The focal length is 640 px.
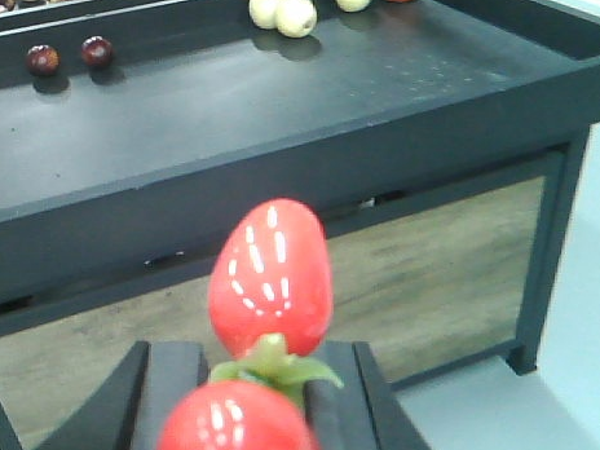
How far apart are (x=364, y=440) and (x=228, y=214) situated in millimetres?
729

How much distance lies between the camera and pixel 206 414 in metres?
0.076

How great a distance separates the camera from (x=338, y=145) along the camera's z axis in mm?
821

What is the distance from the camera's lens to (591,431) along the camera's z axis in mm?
1316

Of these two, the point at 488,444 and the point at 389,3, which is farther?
the point at 389,3

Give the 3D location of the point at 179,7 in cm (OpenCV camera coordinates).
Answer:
(-25.9, -46.6, 134.7)

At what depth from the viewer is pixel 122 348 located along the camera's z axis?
959mm

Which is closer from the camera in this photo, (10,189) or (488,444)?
(10,189)

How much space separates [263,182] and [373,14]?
0.728 m

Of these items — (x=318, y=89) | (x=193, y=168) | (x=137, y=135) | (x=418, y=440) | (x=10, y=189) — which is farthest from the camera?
(x=318, y=89)

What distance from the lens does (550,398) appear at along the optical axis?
1382 millimetres

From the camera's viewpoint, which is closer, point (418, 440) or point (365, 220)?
point (418, 440)

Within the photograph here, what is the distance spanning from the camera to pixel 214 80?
115.3 centimetres

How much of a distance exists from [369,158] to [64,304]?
0.469 metres

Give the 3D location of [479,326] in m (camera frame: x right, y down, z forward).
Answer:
(0.350, 0.200, 1.285)

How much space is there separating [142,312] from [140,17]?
69.8 cm

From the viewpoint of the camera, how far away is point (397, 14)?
1369mm

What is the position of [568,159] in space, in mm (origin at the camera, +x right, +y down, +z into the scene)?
(448, -110, 1111)

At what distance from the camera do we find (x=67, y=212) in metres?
0.716

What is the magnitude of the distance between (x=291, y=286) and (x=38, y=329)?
866 mm

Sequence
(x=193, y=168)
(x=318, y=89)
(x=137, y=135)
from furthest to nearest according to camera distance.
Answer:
(x=318, y=89)
(x=137, y=135)
(x=193, y=168)

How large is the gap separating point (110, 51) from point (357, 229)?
24.22 inches

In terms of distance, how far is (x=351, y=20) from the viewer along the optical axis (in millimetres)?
1371
